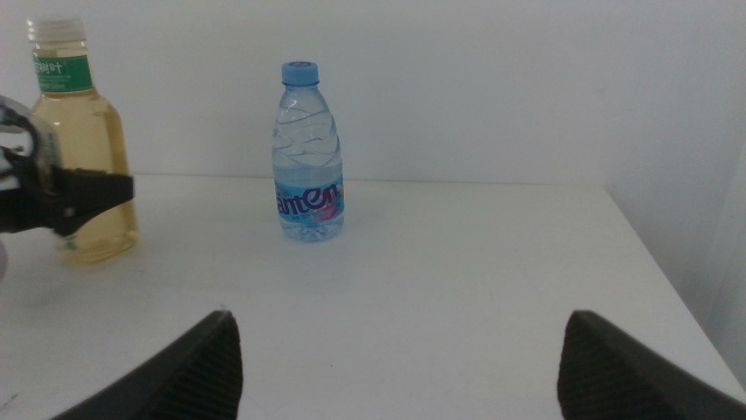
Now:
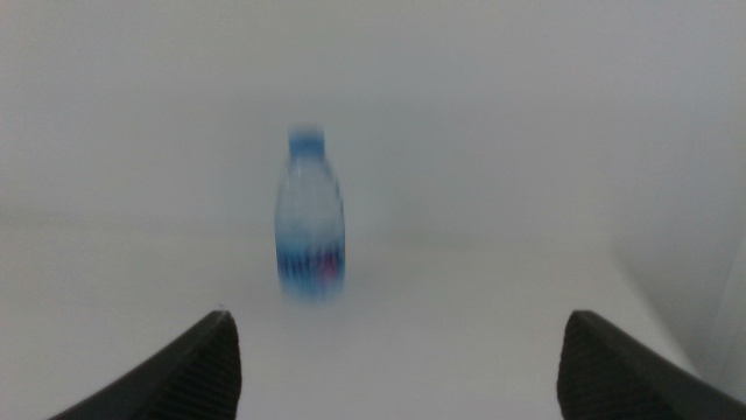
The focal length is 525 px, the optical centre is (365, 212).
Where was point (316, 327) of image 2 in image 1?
[316, 258]
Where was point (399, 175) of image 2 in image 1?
[395, 114]
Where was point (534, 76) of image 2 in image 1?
[530, 7]
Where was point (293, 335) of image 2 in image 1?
[294, 266]
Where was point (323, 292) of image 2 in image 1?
[322, 227]
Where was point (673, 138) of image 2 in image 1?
[668, 69]
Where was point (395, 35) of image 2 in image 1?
out of view
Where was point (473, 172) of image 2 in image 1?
[469, 109]
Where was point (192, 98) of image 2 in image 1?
[184, 38]
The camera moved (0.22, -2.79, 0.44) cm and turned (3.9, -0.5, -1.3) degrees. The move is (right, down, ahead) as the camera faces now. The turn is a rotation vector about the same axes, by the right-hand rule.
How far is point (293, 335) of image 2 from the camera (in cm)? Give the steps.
Same point in image 1: (294, 266)
Lens distortion: small
Corrected for the turn = (294, 266) rotated by (-3.9, 0.5, 1.3) degrees = (296, 301)
Parallax in y = 301 − 335 = -34 px
Pixels from centre = 301 − 212 = 89 px
Depth = (focal length × move down − pixels from centre × move ahead) ÷ parallax = (525 × (-2.79) − 89 × 0.44) ÷ (-34) = (-1464.75 − 39.16) ÷ (-34) = -1503.91 ÷ (-34) = 44.2 cm
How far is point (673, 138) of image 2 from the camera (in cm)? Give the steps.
Same point in image 1: (668, 69)
Lens distortion: small
Corrected for the turn = (668, 69) rotated by (-3.9, 0.5, 1.3) degrees = (672, 113)
Parallax in y = 113 − 138 = -25 px
Pixels from centre = 113 − 212 = -99 px
Depth = (focal length × move down − pixels from centre × move ahead) ÷ parallax = (525 × (-2.79) − (-99) × 0.44) ÷ (-25) = (-1464.75 − (-43.56)) ÷ (-25) = -1421.19 ÷ (-25) = 56.8 cm
